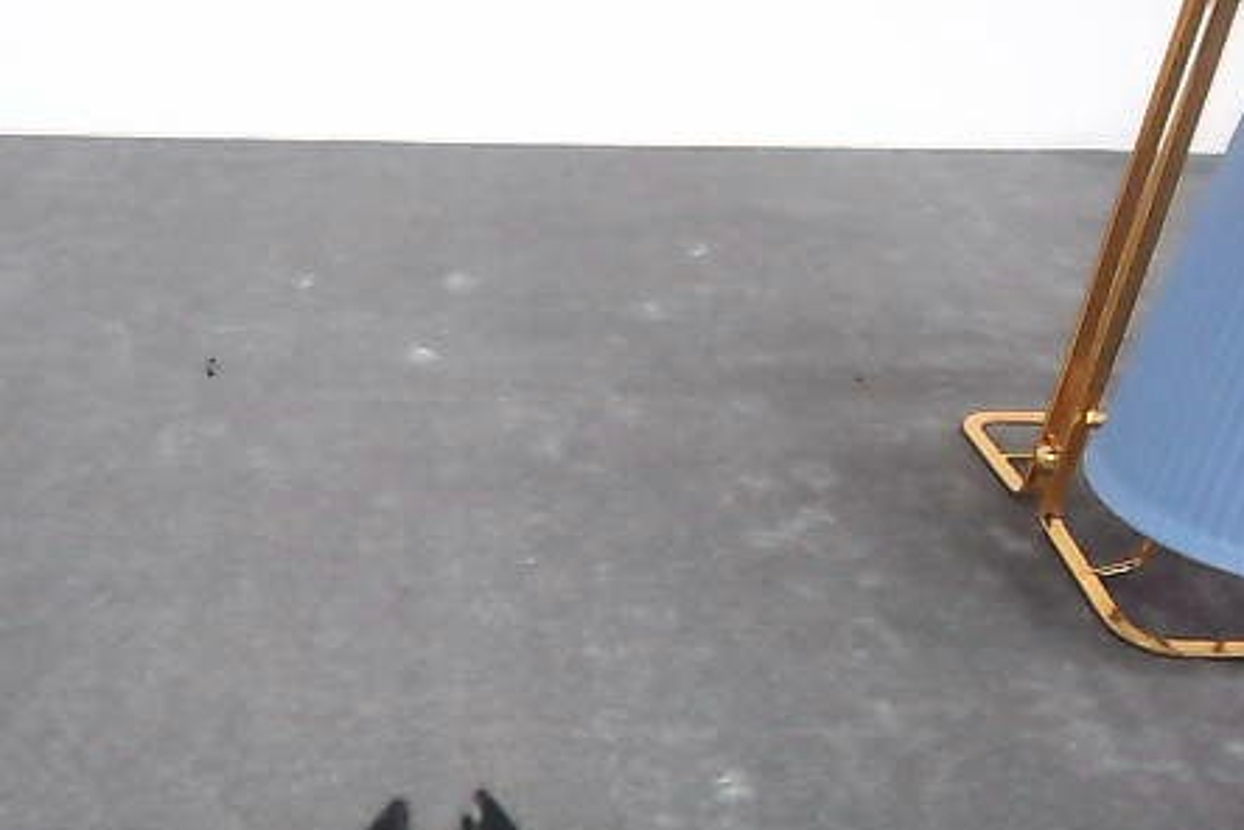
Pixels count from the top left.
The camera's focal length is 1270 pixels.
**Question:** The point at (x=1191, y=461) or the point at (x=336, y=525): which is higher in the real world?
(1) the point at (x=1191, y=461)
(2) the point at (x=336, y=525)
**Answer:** (1) the point at (x=1191, y=461)

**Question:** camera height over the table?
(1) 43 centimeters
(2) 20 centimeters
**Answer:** (2) 20 centimeters

